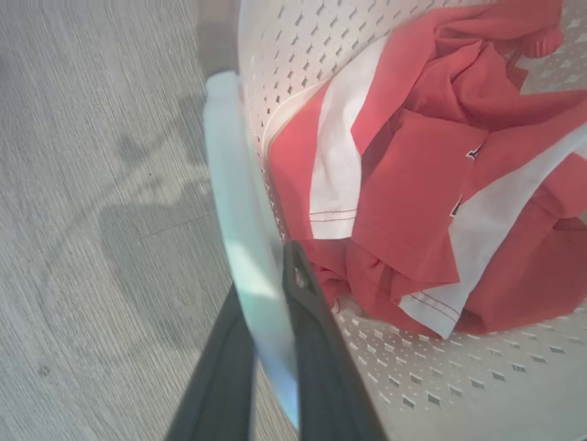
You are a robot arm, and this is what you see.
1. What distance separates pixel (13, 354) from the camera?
Maybe 242 mm.
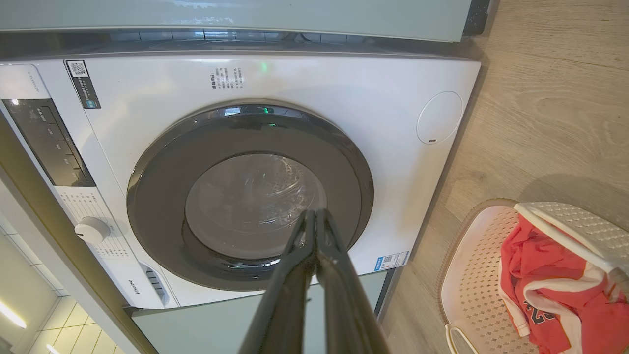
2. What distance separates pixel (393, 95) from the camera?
Maybe 455 mm.
